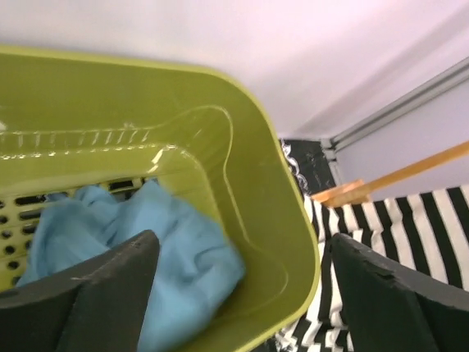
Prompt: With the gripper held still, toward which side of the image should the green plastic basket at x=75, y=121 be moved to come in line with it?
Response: right

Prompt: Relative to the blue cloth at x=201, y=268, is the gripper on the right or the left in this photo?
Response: right

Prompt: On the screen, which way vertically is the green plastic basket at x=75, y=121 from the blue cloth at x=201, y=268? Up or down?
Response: up

